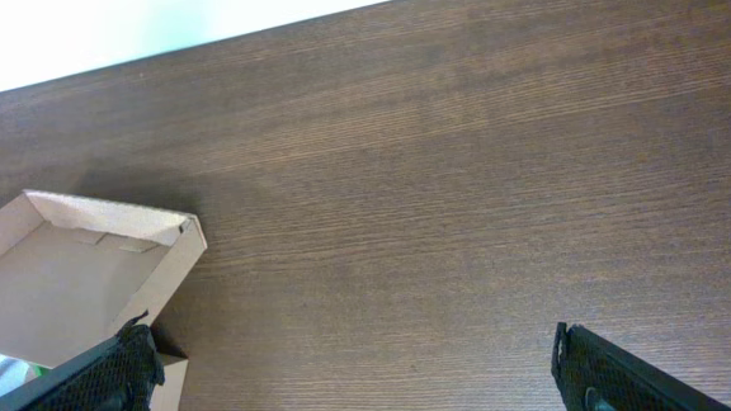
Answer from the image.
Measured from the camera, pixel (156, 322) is forty centimetres away.
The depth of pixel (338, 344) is thirty-six centimetres.
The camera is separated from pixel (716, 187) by thirty-two centimetres.
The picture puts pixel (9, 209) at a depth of thirty-nine centimetres.
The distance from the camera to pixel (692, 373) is thirty centimetres.
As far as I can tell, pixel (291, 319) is thirty-seven centimetres from the camera.
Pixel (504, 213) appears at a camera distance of thirty-five centimetres.
